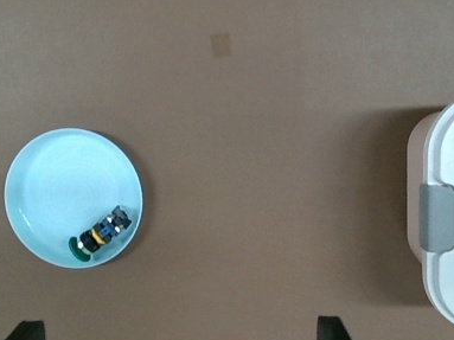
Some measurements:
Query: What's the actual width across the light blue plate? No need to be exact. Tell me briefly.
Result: About 18 centimeters across.
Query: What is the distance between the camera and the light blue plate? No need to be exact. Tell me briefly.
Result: Roughly 61 centimeters.
